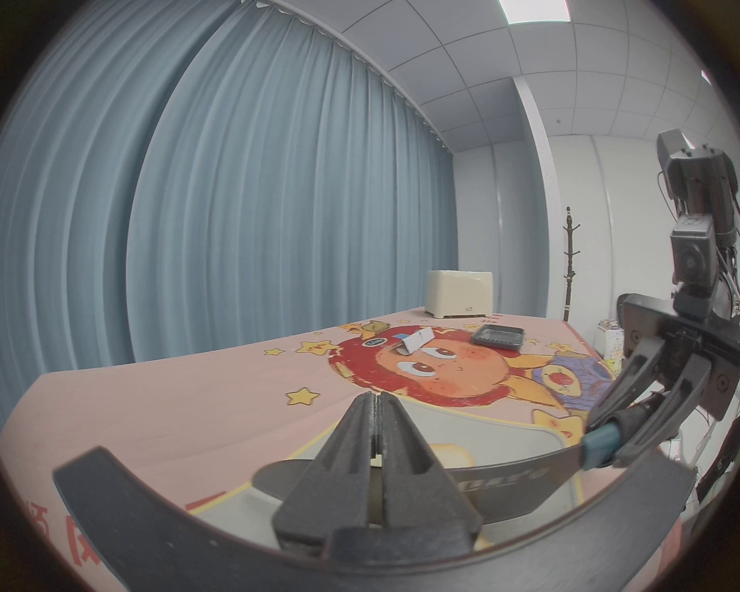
- Let me know the depth of the cream toaster seen at (459, 292). Roughly is fine.
- The camera is 25 inches from the cream toaster seen at (459, 292).
- How much distance separates the camera from the surface at (444, 323)? Roughly is fine.
- It's 22 inches away.
- The surface at (455, 366) is further than the surface at (260, 443) by how much? Roughly is fine.
- 6 inches.
- How far is the surface at (396, 160) from where the picture was taken? Roughly is fine.
- I'd estimate 57 inches.
- please estimate depth for the surface at (457, 365)
Roughly is fine.
- Around 11 inches.
- camera to the surface at (478, 148) distance pls
Roughly is fine.
- Estimated at 90 inches.
- Looking at this photo, what's the depth of the surface at (519, 225)? Roughly is fine.
- About 82 inches from the camera.
- Measure the straight-line distance from the surface at (396, 160) to the cream toaster seen at (459, 292). Roughly is fine.
- roughly 55 inches
